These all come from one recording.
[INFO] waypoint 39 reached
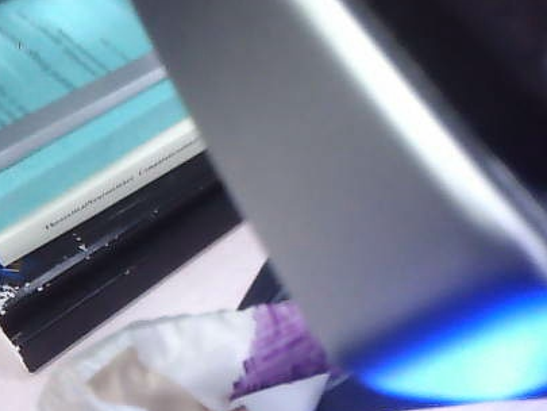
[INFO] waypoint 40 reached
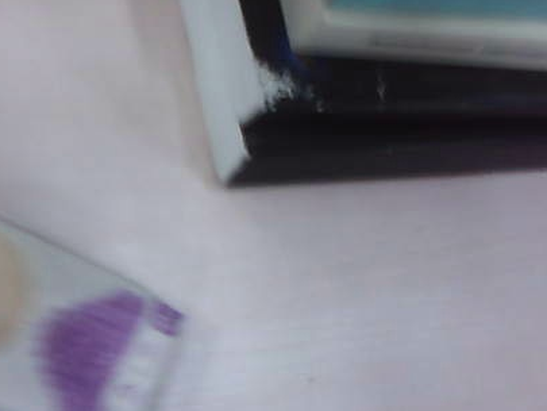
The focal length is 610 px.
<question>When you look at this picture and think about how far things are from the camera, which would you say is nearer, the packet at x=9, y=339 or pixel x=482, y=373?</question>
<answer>The packet at x=9, y=339.</answer>
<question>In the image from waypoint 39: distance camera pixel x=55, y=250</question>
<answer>33.2 cm.</answer>
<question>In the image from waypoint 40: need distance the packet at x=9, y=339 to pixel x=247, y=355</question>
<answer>9.1 cm.</answer>
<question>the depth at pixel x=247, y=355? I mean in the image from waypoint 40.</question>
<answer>23.7 cm.</answer>
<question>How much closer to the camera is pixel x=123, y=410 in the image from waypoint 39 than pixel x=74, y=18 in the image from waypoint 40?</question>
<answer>13.0 cm.</answer>
